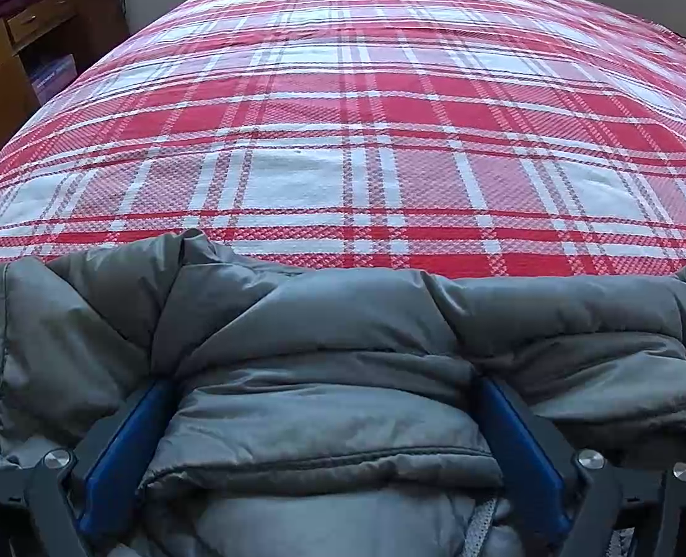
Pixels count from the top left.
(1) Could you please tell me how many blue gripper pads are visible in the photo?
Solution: There are two blue gripper pads visible.
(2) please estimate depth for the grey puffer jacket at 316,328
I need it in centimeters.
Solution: roughly 9.2 cm
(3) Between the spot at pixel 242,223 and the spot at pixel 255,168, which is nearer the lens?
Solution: the spot at pixel 242,223
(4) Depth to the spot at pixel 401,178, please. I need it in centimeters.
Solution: roughly 16.4 cm
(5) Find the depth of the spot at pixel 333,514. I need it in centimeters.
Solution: roughly 7.0 cm
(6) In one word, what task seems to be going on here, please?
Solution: Folding
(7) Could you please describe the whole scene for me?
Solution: A grey padded garment lies in the foreground on a surface covered with a red and white plaid cloth. Dark gripper parts with blue pads are pressed against the garment on the left and right. Part of a brown wooden piece of furniture can be seen in the upper left corner.
